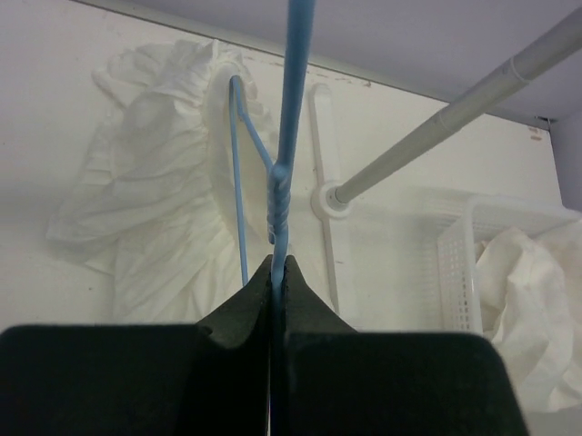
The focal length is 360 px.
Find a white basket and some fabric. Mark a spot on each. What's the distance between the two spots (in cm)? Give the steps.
White basket: pixel (487, 215), depth ≈ 52.6 cm
Fabric: pixel (530, 279), depth ≈ 50.9 cm
Offset in the image plane ≈ 10.7 cm
Depth offset = 52.6 - 50.9 = 1.7 cm
Straight-line distance = √(offset in the image plane² + depth offset²) = √(10.7² + 1.7²) = 10.8 cm
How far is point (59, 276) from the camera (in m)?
0.387
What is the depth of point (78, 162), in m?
0.422
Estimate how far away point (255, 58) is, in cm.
54.3
